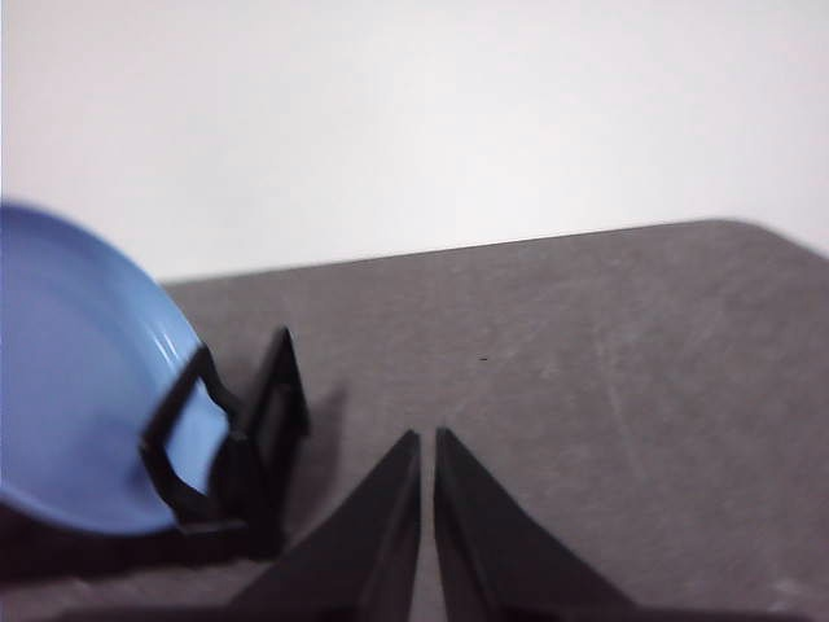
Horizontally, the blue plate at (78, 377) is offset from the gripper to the left.
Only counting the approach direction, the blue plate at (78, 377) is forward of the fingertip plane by 196 mm.
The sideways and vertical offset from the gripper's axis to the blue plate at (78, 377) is 199 mm to the left and 86 mm down.
